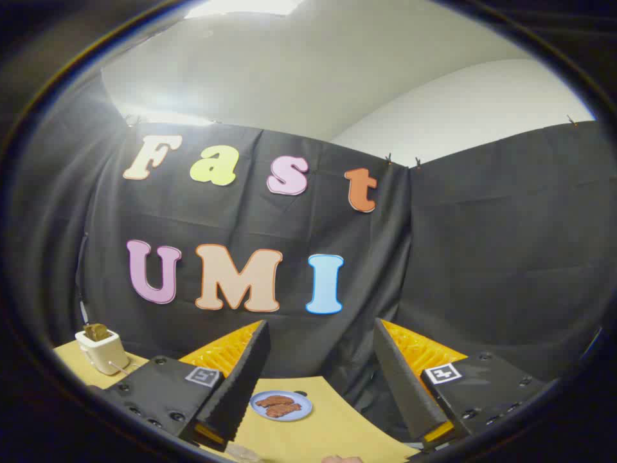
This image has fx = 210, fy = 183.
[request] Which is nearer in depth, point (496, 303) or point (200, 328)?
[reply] point (496, 303)
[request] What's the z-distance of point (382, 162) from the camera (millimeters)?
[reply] 1034 millimetres
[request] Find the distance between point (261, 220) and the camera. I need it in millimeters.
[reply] 866 millimetres
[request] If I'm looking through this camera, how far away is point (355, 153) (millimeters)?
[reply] 1011 millimetres
